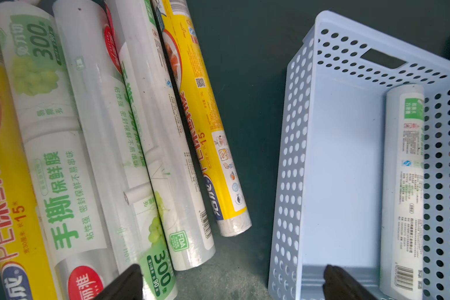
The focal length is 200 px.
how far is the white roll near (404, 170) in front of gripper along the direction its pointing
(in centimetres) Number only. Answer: 19.0
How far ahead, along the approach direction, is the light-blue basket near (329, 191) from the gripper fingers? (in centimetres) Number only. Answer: 18.8
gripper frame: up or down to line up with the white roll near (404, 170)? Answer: down
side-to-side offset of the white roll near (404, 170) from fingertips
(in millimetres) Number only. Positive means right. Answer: 245
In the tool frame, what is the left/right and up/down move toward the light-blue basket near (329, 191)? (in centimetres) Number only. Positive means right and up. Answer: (14.0, -7.4)
